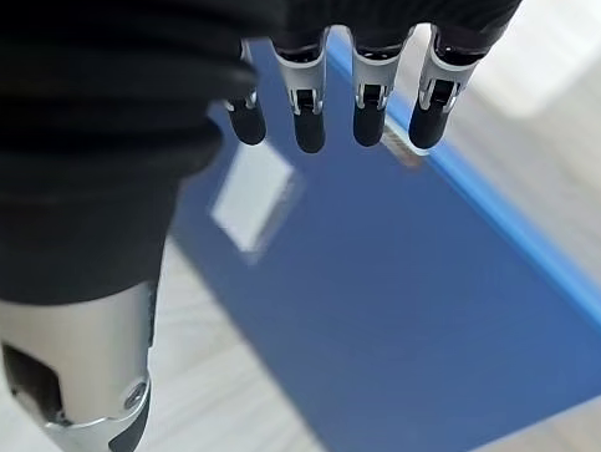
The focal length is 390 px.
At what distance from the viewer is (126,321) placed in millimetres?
64

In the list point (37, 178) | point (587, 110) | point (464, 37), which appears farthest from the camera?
point (587, 110)

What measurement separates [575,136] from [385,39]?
7.47 inches

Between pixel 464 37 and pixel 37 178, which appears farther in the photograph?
pixel 464 37

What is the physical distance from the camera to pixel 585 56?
230 mm

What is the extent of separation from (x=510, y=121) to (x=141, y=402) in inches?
10.58

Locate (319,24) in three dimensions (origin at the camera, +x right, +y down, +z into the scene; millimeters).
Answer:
(4, -42, 81)

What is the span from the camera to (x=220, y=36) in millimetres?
53

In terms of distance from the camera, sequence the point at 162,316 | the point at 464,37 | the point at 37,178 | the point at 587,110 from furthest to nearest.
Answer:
the point at 162,316 → the point at 587,110 → the point at 464,37 → the point at 37,178

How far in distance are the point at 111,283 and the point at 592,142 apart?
27.7 cm

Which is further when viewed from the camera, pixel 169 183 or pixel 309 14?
pixel 309 14

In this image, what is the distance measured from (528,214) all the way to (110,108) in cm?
28.5

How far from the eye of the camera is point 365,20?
0.082 metres

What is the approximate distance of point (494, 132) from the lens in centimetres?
26.9

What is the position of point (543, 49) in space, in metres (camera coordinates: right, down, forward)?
(0.146, -0.107, 0.241)

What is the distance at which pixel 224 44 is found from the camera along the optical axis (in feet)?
0.176

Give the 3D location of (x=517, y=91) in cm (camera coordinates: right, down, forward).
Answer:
(13.8, -8.5, 25.4)

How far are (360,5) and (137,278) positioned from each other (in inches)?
2.56

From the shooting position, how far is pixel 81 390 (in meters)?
0.066

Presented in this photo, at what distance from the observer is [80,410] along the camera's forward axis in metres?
0.070

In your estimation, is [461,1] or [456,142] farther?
[456,142]

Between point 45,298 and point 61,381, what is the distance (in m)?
0.019

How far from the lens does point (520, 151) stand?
10.33 inches
